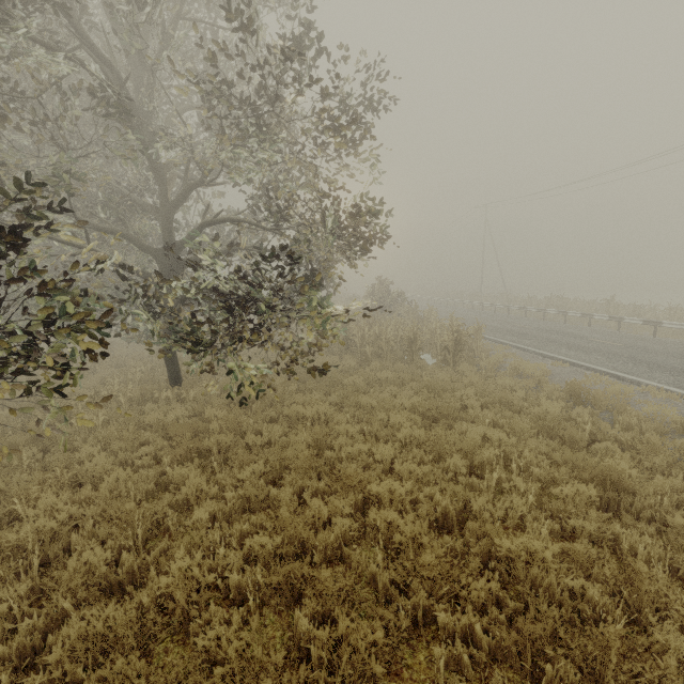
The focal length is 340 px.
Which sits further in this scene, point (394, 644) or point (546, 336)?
point (546, 336)

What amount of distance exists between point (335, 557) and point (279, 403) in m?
5.43

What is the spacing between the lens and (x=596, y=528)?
15.3 feet

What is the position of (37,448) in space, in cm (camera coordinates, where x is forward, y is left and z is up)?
(745, 662, -232)

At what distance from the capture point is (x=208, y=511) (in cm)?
518

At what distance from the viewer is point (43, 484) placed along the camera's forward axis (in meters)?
5.62

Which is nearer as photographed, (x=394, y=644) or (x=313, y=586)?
(x=394, y=644)

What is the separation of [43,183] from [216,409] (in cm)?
607

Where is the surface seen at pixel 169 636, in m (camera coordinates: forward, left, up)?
(3.64, 1.84, -3.13)

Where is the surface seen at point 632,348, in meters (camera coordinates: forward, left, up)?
(14.19, -12.04, -0.29)

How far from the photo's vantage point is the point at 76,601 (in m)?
3.81

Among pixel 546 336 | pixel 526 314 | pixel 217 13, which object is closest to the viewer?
pixel 217 13

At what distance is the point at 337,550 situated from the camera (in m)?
4.53

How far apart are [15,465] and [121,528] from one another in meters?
3.57

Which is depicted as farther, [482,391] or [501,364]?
[501,364]

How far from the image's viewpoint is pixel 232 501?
5.43 metres

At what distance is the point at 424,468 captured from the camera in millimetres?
5766

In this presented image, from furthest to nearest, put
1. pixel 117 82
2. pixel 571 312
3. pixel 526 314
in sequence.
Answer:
pixel 526 314 → pixel 571 312 → pixel 117 82

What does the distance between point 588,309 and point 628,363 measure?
14396mm

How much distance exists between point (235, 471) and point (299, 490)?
4.16 ft

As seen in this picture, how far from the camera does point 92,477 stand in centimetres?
630

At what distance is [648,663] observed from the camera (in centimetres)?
293
